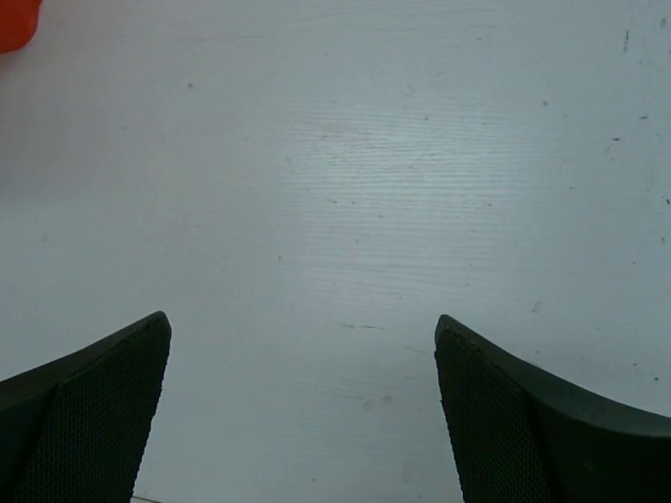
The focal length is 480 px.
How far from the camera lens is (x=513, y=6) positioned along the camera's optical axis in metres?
0.356

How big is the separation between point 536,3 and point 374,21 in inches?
4.62

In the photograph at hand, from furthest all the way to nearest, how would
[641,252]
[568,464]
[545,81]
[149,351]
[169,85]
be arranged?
[169,85] > [545,81] > [641,252] > [149,351] > [568,464]

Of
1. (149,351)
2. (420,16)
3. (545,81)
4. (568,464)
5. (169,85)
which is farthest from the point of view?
(169,85)

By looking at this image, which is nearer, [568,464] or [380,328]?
[568,464]

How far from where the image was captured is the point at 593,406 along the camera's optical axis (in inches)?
3.14

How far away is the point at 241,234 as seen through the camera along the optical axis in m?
0.378

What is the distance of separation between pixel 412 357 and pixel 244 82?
25.6cm

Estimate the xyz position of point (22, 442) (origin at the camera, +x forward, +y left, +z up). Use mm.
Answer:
(75, 51, -31)

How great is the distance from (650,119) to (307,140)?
0.237 metres

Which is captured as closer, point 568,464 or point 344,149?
point 568,464

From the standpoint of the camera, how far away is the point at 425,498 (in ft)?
1.057

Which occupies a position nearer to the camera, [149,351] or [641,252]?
[149,351]

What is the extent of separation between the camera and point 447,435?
32.5 centimetres

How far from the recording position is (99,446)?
0.101 metres

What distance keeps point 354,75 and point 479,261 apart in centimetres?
17.1

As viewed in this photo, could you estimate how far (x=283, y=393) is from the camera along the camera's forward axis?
13.90 inches

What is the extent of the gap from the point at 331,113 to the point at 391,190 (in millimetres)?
78

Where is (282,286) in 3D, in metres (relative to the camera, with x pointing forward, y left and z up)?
(0.365, 0.041, -0.027)

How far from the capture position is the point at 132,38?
1.404 ft

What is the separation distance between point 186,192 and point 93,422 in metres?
0.316

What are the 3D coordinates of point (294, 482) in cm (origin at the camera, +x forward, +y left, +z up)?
(34.2, 3.0, -17.0)

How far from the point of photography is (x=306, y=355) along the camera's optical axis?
13.92 inches
